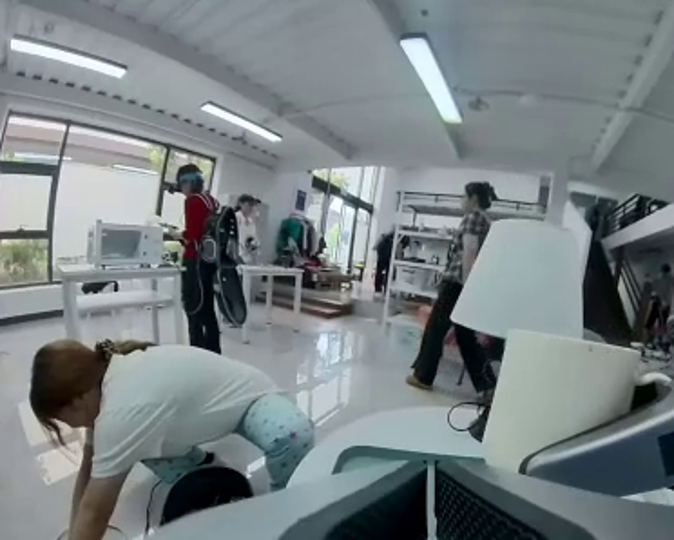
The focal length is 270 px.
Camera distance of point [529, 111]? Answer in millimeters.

Along the camera's viewing axis, point [529, 111] is 2368 millimeters out.

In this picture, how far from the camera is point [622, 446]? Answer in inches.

The z-distance from the camera to point [622, 446] is 2.1 inches.

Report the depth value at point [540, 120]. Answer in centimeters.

Along the camera's viewing axis, point [540, 120] is 242.4 centimeters out.

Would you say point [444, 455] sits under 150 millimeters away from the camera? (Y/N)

N

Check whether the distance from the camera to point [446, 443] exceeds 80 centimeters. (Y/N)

N

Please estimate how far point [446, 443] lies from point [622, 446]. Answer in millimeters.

Point [622, 446] lies at a distance from point [446, 443] of about 341 millimeters.

